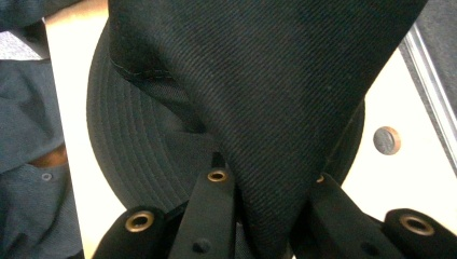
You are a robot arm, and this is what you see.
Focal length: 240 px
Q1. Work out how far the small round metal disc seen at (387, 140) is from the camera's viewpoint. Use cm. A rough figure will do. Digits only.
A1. 39

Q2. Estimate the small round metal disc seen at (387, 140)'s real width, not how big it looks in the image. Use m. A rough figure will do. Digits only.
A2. 0.04

